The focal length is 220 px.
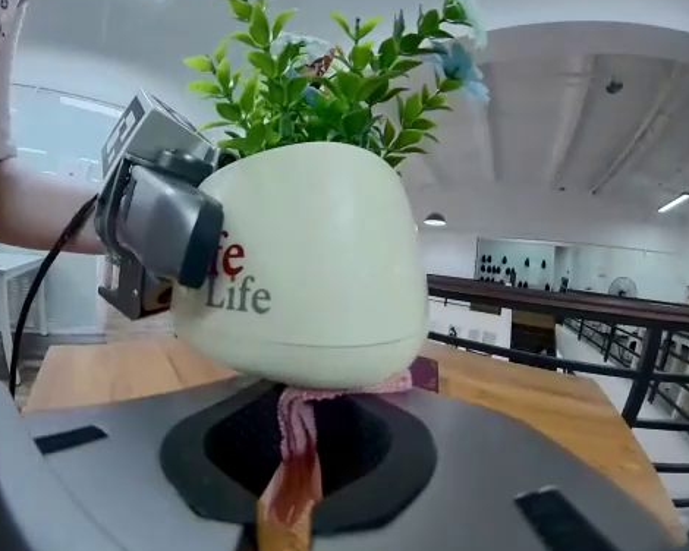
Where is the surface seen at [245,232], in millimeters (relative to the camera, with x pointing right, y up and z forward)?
(-30, 13, 61)

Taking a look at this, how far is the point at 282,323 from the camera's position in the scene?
0.060 meters

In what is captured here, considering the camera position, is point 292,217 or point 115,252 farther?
point 115,252

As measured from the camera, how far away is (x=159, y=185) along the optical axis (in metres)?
0.058

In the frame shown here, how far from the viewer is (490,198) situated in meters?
4.627

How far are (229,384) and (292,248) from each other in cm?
6.5

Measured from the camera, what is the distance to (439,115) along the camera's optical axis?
298.9cm

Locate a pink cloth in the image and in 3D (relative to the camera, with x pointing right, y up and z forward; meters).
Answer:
(296, 421), at (-0.019, -0.065, 0.089)

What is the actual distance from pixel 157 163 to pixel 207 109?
274.8cm

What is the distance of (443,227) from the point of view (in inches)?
218.61

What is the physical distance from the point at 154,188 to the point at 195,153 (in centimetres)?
9.2

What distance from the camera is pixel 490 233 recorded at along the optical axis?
5.013m

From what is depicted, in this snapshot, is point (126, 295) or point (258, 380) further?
point (126, 295)

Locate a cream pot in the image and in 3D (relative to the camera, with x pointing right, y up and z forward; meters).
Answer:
[307, 257], at (-0.010, 0.005, 0.060)

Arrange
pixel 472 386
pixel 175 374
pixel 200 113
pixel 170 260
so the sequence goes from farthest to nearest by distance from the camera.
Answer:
pixel 200 113, pixel 472 386, pixel 175 374, pixel 170 260

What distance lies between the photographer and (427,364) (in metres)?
0.479

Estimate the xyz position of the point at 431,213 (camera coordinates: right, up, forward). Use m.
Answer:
(2.226, 1.535, 5.416)

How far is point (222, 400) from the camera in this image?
6.5 centimetres

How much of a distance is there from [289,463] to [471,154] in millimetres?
5142
